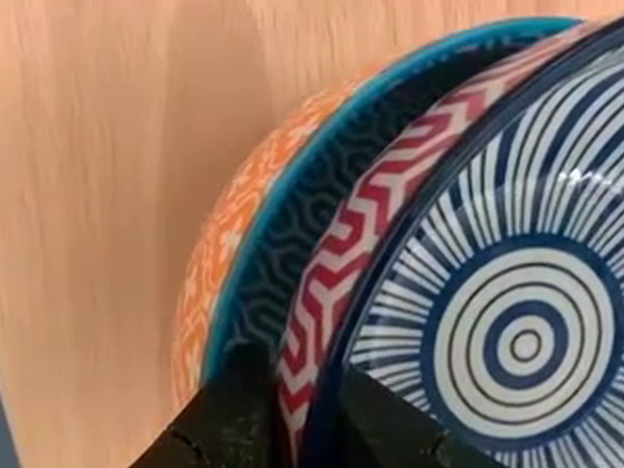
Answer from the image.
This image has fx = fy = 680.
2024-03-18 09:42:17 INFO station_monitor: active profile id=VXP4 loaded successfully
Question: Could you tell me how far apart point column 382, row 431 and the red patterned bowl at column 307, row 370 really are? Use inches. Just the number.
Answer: 0.5

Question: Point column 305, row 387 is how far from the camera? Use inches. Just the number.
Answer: 3.2

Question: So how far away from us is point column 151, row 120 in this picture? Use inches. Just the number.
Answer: 5.4

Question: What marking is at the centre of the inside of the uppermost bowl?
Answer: It has concentric rings in dark blue and white.

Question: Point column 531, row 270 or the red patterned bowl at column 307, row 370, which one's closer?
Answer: red patterned bowl at column 307, row 370

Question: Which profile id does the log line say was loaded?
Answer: VXP4

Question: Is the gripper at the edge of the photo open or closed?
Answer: Hard to tell; its dark fingers are only partly visible

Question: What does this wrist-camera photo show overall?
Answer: Two nested, brightly patterned bowls sit on a light wood-grained surface, running off the right side of the view. The upper one is navy and white inside with a red pattern outside, and the lower one is teal inside with an orange pattern outside. Dark gripper parts reach in from the bottom edge.

